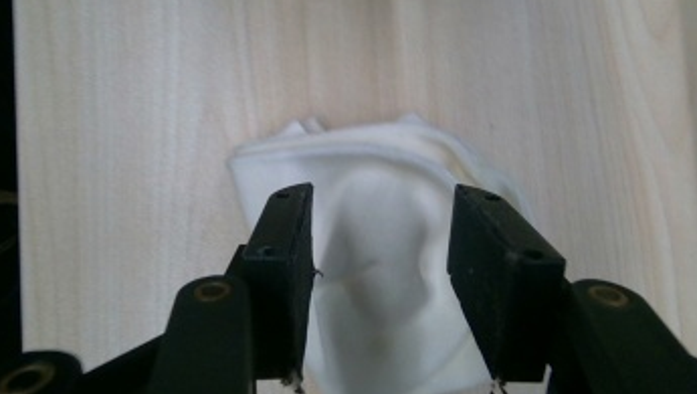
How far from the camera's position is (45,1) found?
0.16 meters

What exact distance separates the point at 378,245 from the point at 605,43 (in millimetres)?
117

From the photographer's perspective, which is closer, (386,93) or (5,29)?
(386,93)

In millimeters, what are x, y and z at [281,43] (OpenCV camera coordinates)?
(-25, -57, 159)

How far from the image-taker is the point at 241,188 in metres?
0.15

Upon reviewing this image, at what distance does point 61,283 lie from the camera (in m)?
0.15

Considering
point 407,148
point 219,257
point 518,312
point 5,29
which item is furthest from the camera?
point 5,29

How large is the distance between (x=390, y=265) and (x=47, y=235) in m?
0.12

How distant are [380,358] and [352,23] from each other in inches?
4.58

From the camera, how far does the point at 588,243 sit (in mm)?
158

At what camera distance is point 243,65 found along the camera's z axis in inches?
6.24

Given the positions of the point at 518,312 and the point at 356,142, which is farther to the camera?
the point at 356,142

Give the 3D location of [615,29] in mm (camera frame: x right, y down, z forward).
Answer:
(99, -62, 162)

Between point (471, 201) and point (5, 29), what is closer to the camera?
point (471, 201)

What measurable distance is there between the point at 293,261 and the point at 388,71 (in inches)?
4.21

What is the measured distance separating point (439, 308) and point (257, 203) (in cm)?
6.7

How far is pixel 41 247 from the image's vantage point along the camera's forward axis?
0.15 m

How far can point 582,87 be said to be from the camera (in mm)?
161

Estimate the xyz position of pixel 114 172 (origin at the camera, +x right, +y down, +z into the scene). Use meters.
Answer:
(-0.084, -0.009, 0.155)

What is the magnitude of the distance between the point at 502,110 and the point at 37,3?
17.6cm

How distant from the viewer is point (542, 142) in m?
0.16

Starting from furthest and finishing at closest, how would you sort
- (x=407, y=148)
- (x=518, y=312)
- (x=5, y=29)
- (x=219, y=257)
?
(x=5, y=29)
(x=219, y=257)
(x=407, y=148)
(x=518, y=312)

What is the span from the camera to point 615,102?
0.528 ft
